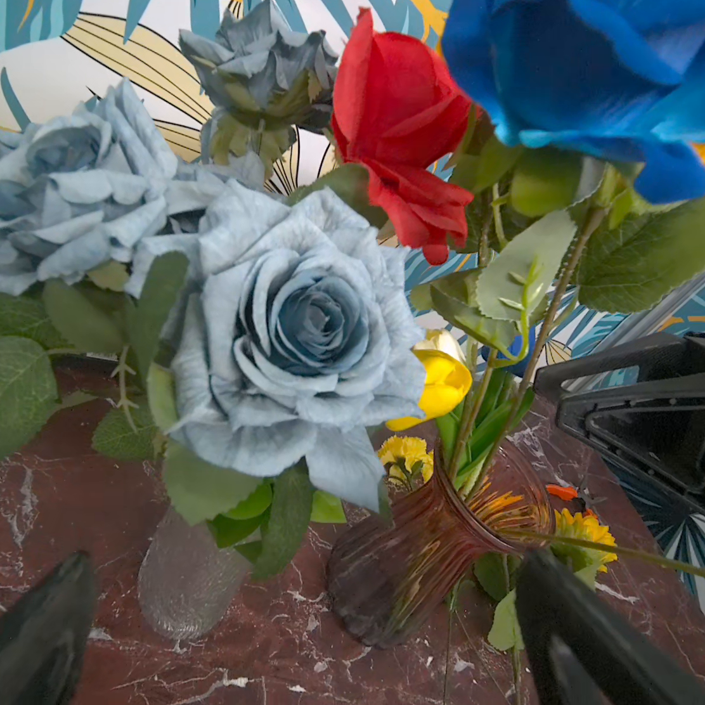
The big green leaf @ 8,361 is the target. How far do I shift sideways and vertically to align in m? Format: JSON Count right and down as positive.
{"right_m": -0.107, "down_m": -0.008}
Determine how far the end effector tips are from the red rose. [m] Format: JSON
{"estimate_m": 0.149}
